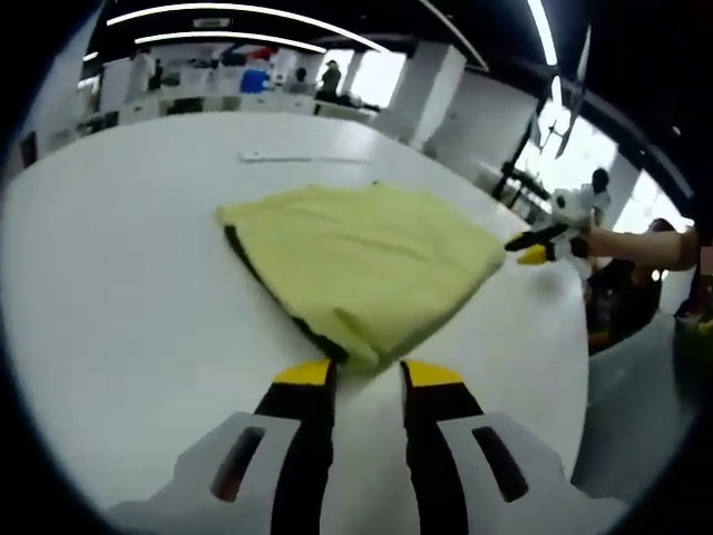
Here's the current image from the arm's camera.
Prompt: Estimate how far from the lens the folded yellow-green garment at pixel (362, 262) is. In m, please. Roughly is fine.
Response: 0.2 m

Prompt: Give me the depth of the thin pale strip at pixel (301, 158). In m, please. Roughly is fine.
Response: 0.4 m

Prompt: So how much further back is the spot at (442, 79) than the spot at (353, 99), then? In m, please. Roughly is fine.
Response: 0.7 m

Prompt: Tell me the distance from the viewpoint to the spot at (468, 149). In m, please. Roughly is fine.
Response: 4.1 m

